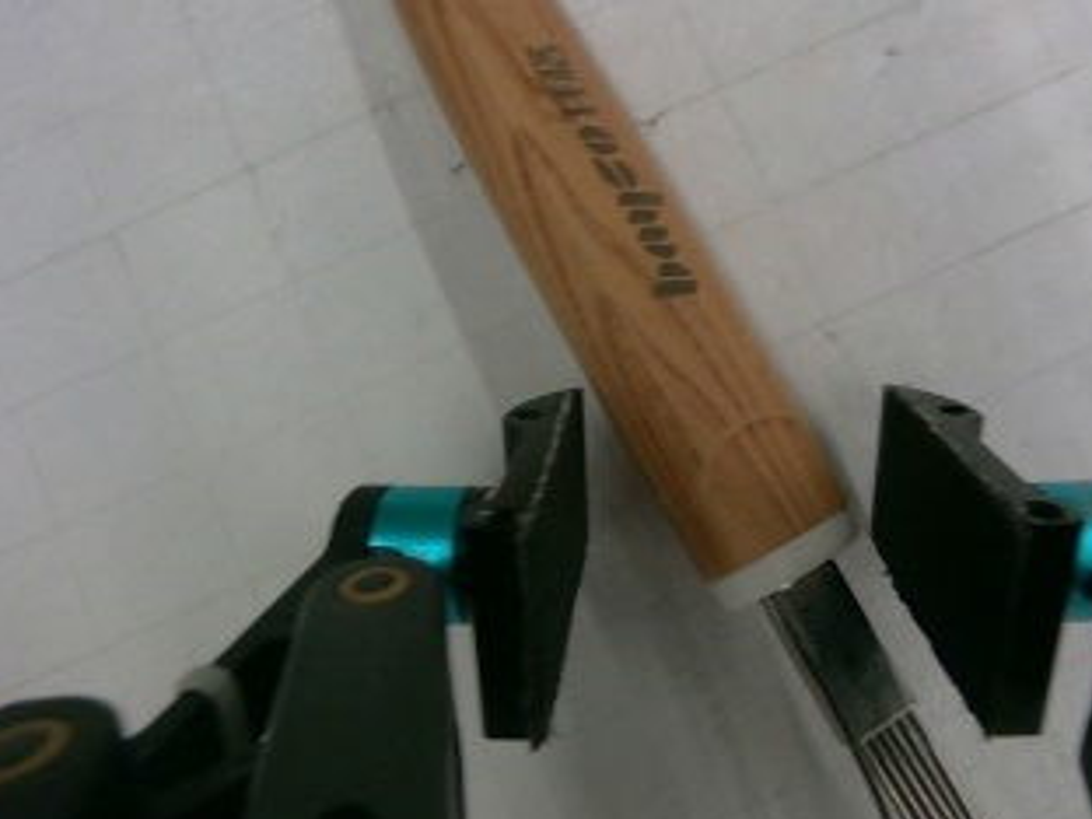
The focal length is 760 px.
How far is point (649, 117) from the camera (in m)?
0.113
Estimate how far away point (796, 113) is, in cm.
11.2
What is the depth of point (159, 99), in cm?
11.7
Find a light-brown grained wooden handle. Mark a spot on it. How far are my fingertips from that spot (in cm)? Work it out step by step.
Where the fingertips would meet: at (713, 463), depth ≈ 11.2 cm
Light-brown grained wooden handle: at (719, 435), depth ≈ 8.7 cm
Forward = object depth - fingertip depth = 8.7 - 11.2 = -2.5 cm
Right of the fingertips ≈ -0.1 cm
Down from the fingertips ≈ -0.5 cm
Total distance = sqrt(forward^2 + right^2 + down^2) = sqrt((-2.5)^2 + (-0.1)^2 + (-0.5)^2) = 2.6 cm
